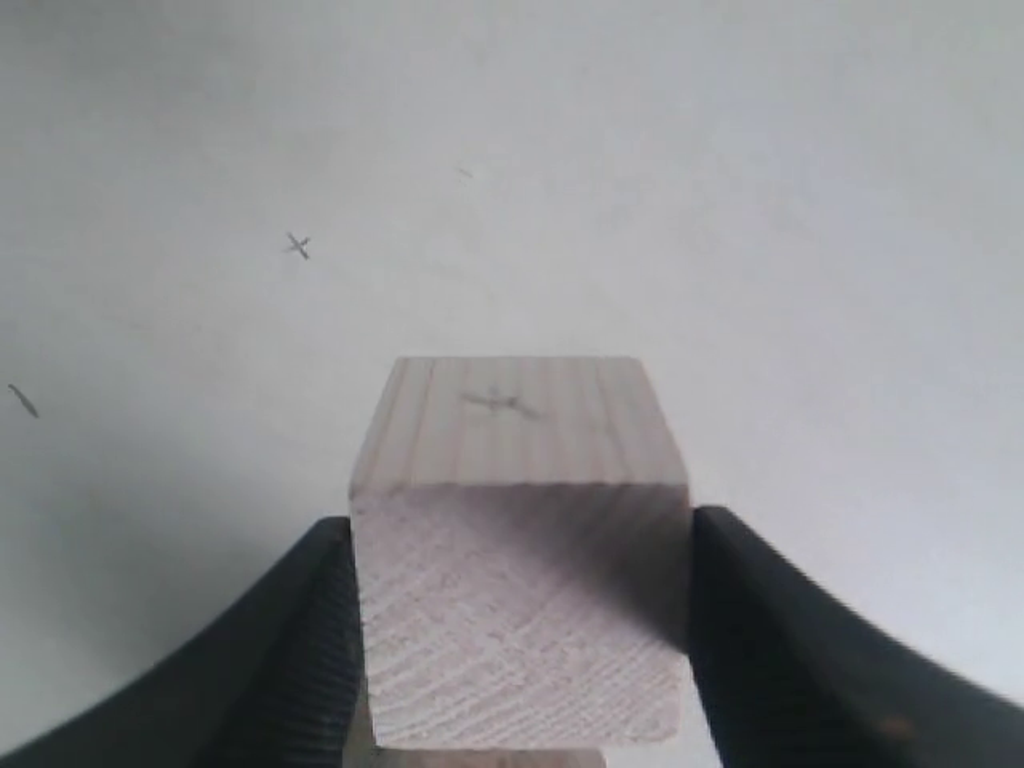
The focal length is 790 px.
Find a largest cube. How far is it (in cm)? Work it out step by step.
Location: (520, 511)
Opposite edges: (356, 553), (687, 553)
Size in the image = 687 - 356 = 331 px
Real size: about 4.6 cm
Distance = focal length * real size / size in the image = 790 * 4.6 / 331 = 11.0 cm
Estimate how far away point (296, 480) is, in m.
0.277
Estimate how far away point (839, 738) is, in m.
0.071
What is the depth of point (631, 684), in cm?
7.3
